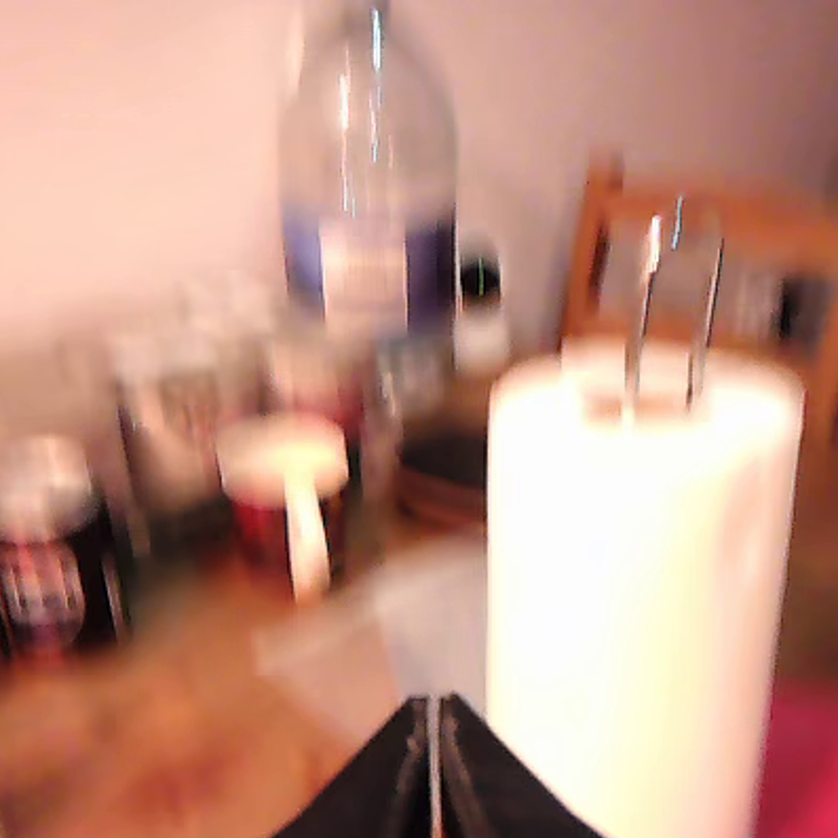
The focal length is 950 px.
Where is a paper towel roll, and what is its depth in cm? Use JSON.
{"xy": [636, 532], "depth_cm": 28.9}
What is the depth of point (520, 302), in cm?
114.8
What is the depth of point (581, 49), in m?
1.057
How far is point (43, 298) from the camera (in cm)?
74.7
